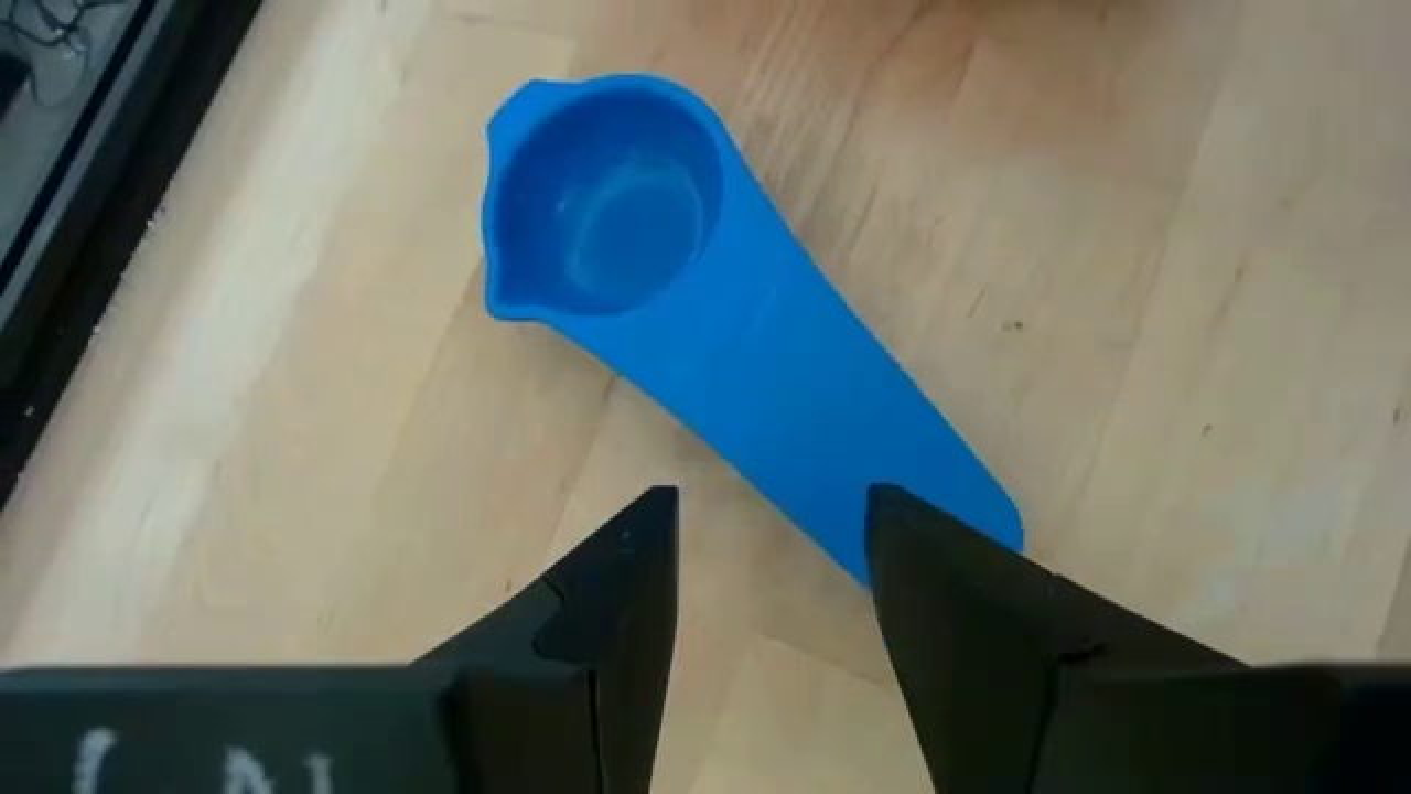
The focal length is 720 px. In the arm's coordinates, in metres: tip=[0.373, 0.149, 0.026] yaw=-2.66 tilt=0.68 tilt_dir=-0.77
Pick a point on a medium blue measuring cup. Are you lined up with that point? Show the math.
Medium blue measuring cup: at (644, 252)
Going straight down, the gripper lands at: (798, 542)
Error right in the picture ≈ -0.029 m
Error up in the picture ≈ 0.060 m
Picture right, in the arm's axes = (cos(yaw), sin(yaw)) = (cos(-2.66), sin(-2.66)) = (-0.886, -0.463)
Picture up, in the arm's axes = (-sin(yaw), cos(yaw)) = (0.463, -0.886)
Move = error right × picture right + error up × picture up = -0.029 × (-0.886, -0.463) + 0.060 × (0.463, -0.886) = (0.053, -0.040) m
Goal = tip + move = (0.373, 0.149) + (0.053, -0.040) = (0.426, 0.109) m
Length of the move = √(0.053² + (-0.040)²) = 0.066 m
Lined up (within 0.02 m)? 0.066 ≥ 0.02, so no
